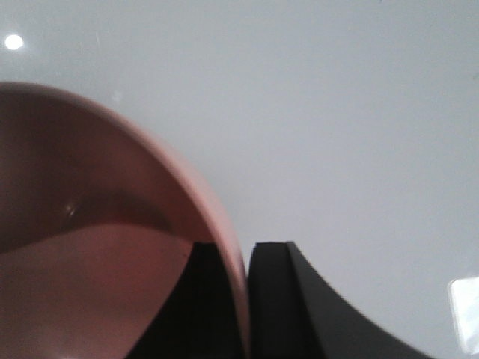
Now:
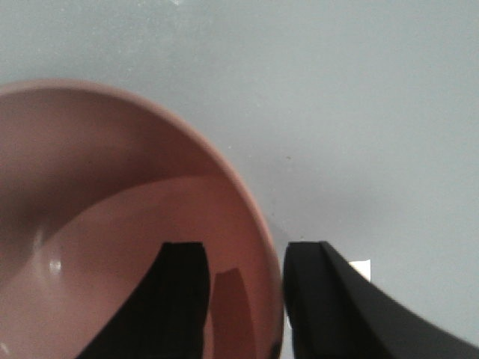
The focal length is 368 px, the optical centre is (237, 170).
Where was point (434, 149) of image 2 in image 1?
[284, 217]
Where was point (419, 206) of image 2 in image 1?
hidden
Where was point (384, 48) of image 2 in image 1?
[249, 153]
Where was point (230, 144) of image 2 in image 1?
hidden
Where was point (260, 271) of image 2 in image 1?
hidden
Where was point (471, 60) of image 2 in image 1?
[301, 161]
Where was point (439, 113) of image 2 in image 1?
[286, 193]
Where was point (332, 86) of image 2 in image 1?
[218, 177]
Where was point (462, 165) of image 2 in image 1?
[302, 227]
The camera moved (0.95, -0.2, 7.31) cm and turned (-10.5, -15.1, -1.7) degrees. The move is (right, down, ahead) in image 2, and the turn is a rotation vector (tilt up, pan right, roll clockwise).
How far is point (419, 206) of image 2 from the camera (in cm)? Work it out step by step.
Same point in image 1: hidden, so can't triangulate
Depth by eye ≈ 17.1 cm
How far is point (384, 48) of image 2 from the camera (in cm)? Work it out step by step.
Same point in image 1: (249, 153)
Lens distortion: small
Without the rotation = (249, 153) rotated by (10.5, 15.1, 1.7) degrees = (353, 83)
Disparity in y = 83 - 48 = 35 px
Pixels from centre = 83 - 170 = -87 px
Depth = (focal length × move down - pixels from centre × move ahead) / disparity = (368 × (-0.2) - (-87) × 7.31) / 35 = (-73.6 - (-635.97)) / 35 = 562.37 / 35 = 16.1 cm
